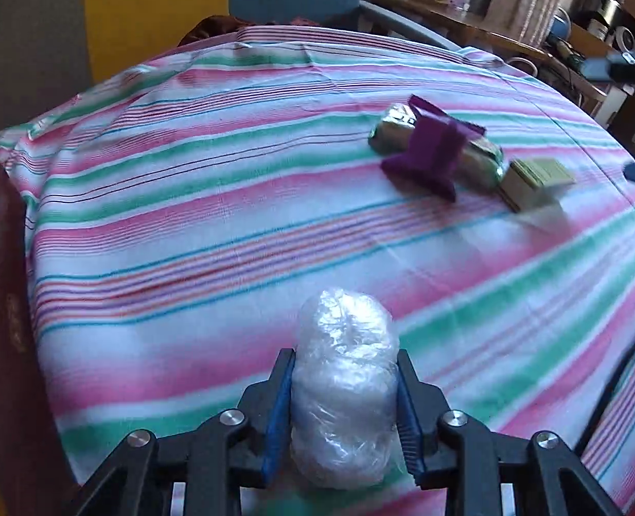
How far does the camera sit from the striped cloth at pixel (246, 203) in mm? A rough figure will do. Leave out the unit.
181

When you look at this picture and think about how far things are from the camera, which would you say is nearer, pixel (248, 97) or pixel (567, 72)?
pixel (248, 97)

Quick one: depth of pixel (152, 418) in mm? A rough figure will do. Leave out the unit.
104

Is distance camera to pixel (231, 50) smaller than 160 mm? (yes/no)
No

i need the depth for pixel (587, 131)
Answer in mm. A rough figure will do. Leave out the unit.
364

